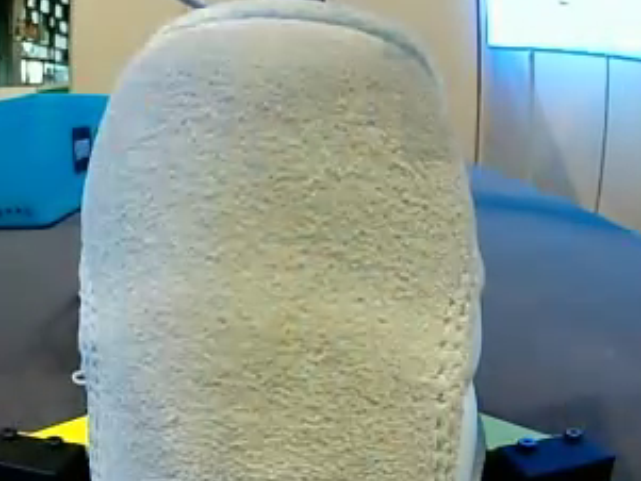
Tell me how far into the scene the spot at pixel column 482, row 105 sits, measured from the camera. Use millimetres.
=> 2138 millimetres.
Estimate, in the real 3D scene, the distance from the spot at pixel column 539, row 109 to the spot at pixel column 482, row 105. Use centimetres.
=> 32.3 centimetres.
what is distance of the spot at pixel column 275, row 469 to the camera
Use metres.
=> 0.064 metres.
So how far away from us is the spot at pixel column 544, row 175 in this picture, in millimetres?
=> 2212 millimetres.
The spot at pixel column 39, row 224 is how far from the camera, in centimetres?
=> 40.5 centimetres.
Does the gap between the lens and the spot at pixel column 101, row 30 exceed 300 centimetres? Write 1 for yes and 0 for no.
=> 0
